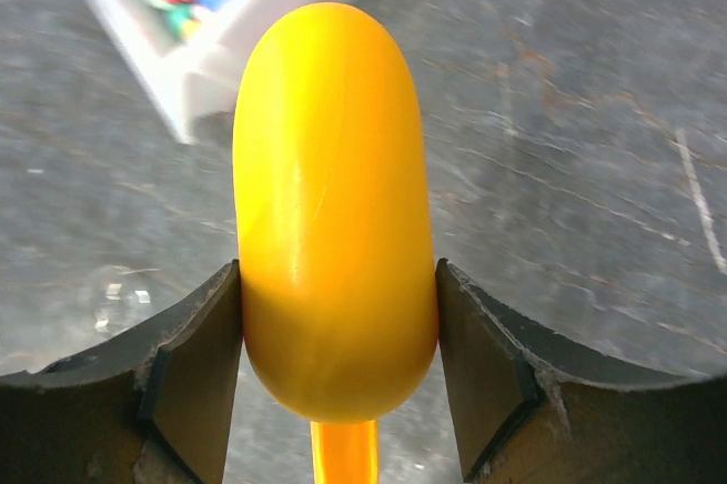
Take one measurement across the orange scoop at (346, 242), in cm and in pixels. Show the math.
True size ~ 5.1 cm
Opposite edges: (239, 250), (431, 237)
Size in the image = sqrt((431 - 239)**2 + (250 - 237)**2) = 192 px
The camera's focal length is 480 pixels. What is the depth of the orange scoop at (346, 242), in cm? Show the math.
Depth = focal length * true size / size in the image = 480 * 5.1 / 192 = 12.8 cm
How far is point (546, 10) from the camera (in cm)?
24.3
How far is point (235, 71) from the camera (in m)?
0.247
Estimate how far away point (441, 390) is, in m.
0.261
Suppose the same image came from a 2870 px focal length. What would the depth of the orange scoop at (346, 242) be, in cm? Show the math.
Depth = focal length * true size / size in the image = 2870 * 5.1 / 192 = 76.2 cm
